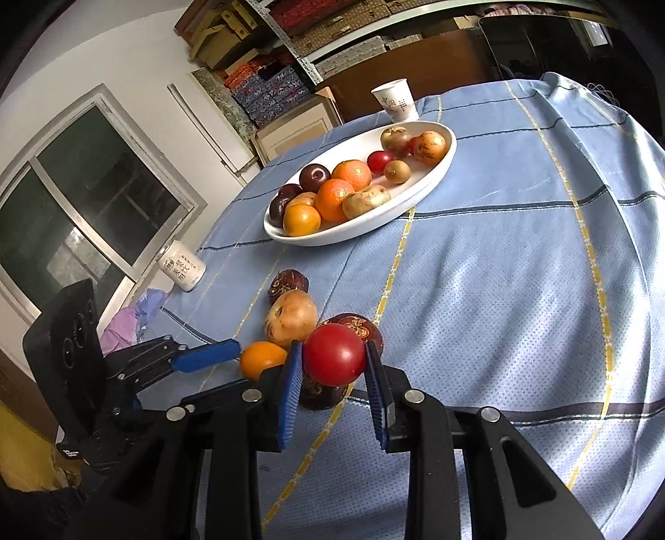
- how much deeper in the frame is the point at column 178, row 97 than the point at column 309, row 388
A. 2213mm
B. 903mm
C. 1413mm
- B
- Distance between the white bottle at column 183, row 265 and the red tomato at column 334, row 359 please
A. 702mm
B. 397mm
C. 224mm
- B
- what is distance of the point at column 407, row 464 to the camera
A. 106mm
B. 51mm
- A
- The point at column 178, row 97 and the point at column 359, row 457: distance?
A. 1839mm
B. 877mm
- A
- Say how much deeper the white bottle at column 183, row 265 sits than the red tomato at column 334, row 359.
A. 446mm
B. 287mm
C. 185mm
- B
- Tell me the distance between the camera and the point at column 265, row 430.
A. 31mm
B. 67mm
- B
